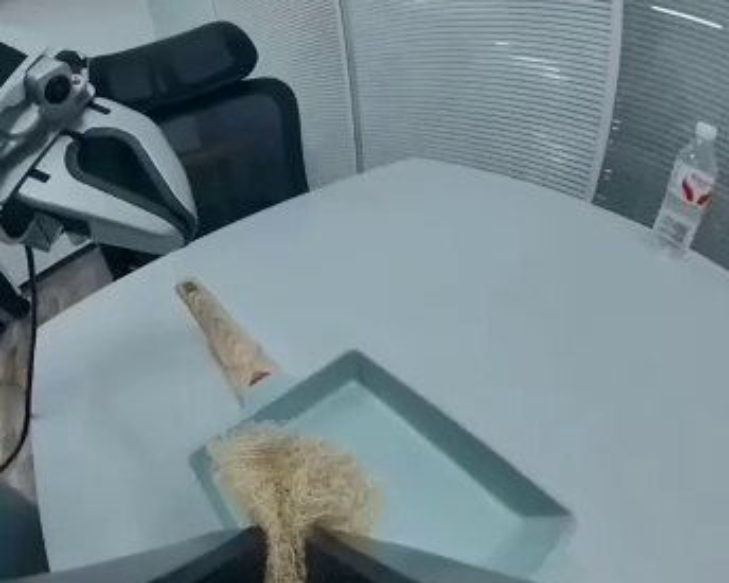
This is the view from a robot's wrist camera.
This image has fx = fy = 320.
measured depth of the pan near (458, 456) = 189mm.
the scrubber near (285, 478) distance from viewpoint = 94mm.
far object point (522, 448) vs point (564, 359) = Point (564, 359).
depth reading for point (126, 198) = 143mm.
